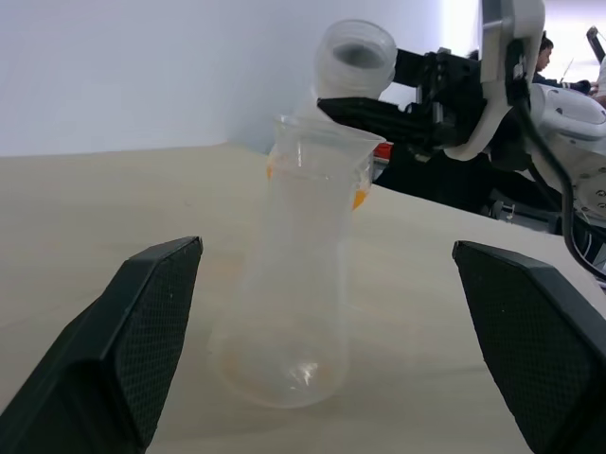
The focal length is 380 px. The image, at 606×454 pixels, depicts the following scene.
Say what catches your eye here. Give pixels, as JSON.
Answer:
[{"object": "funnel", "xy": [319, 152]}]

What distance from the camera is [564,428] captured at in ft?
0.199

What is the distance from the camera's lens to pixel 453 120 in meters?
0.220

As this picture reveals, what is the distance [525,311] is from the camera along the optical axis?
71mm

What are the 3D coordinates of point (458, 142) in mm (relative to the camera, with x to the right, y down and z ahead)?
(95, -53, 227)

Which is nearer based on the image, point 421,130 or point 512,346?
point 512,346

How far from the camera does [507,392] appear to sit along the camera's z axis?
0.243ft

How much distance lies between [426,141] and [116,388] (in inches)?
8.26

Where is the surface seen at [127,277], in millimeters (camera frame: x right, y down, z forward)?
(-33, 9, 69)

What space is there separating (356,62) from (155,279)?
193 millimetres

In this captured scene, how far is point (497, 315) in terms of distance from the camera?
8.0cm

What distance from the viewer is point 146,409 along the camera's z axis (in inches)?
2.60

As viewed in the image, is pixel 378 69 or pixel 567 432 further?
pixel 378 69

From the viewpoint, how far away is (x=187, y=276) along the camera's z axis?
8.9 cm

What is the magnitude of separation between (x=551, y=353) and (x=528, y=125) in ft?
0.575

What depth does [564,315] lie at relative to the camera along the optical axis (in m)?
0.062
